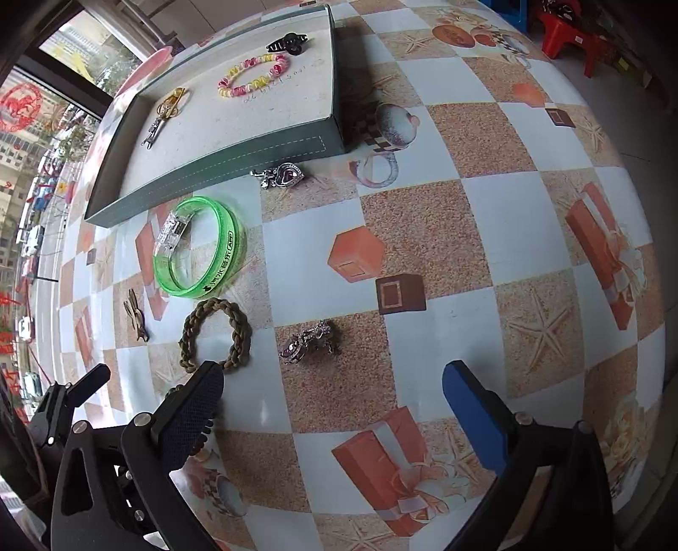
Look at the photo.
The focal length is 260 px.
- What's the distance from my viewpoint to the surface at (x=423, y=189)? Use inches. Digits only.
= 5.5
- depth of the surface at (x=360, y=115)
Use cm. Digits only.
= 15.5
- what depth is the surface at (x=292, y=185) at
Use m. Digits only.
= 0.156
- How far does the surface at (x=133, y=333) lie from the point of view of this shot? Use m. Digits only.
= 0.185
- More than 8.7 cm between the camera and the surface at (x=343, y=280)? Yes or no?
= yes
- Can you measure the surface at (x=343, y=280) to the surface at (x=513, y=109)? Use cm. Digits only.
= 18.8
